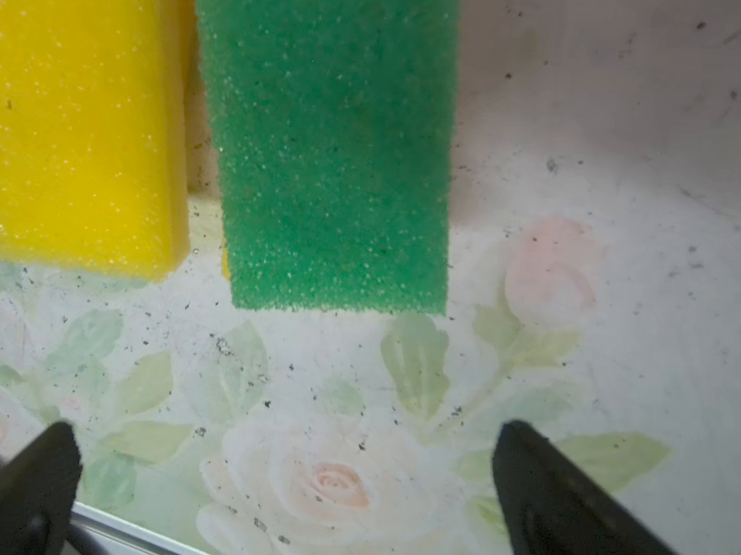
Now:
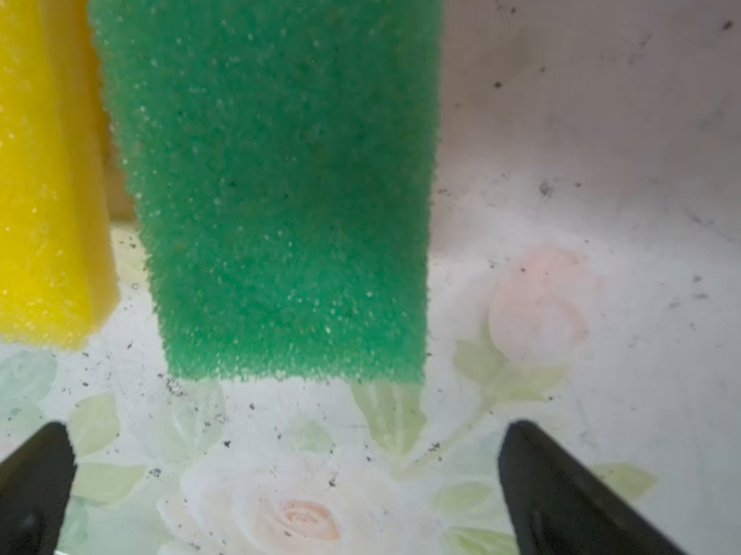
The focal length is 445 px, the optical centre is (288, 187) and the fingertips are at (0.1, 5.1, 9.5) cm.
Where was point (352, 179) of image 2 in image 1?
[388, 135]
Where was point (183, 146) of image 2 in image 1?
[257, 108]
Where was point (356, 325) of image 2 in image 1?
[389, 261]
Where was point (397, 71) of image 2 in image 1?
[425, 48]
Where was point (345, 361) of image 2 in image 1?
[379, 294]
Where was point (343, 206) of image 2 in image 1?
[381, 158]
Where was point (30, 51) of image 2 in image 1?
[148, 36]
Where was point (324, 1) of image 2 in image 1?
out of view
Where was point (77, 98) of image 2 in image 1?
[175, 76]
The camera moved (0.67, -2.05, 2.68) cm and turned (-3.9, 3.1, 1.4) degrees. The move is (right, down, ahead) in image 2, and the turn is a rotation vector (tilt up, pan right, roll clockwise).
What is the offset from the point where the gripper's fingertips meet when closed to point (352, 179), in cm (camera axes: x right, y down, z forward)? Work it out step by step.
In image 1: (388, 135)
Lens distortion: small
With the camera's turn undone = (388, 135) rotated by (3.9, -3.1, -1.4) degrees = (362, 103)
Shift in y = 103 − 179 = -76 px
Pixels from centre = 103 − 187 = -84 px
Depth = (focal length × move down − pixels from centre × move ahead) / shift = (445 × (-2.05) − (-84) × 2.68) / (-76) = (-912.25 − (-225.12)) / (-76) = -687.13 / (-76) = 9.0 cm
Right of the camera = (x − centre x) × depth / focal length = (352 − 288) × 9.0 / 445 = 1.3 cm
Down from the camera = (y − centre y) × depth / focal length = (179 − 187) × 9.0 / 445 = -0.2 cm
Offset = (right, down, depth) − fingertips = (1.3, -0.2, 9.0) − (0.1, 5.1, 9.5) = (1.2, -5.3, -0.5) cm
Between the fingers? no
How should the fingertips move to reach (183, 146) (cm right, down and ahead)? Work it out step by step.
In image 1: (257, 108)
Lens distortion: small
With the camera's turn undone = (257, 108) rotated by (3.9, -3.1, -1.4) degrees = (230, 77)
Shift in y = 77 − 146 = -69 px
Pixels from centre = 77 − 187 = -110 px
Depth = (focal length × move down − pixels from centre × move ahead) / shift = (445 × (-2.05) − (-110) × 2.68) / (-69) = (-912.25 − (-294.8)) / (-69) = -617.45 / (-69) = 8.9 cm
Right of the camera = (x − centre x) × depth / focal length = (183 − 288) × 8.9 / 445 = -2.1 cm
Down from the camera = (y − centre y) × depth / focal length = (146 − 187) × 8.9 / 445 = -0.8 cm
Offset = (right, down, depth) − fingertips = (-2.1, -0.8, 8.9) − (0.1, 5.1, 9.5) = (-2.2, -5.9, -0.6) cm
Between the fingers? no
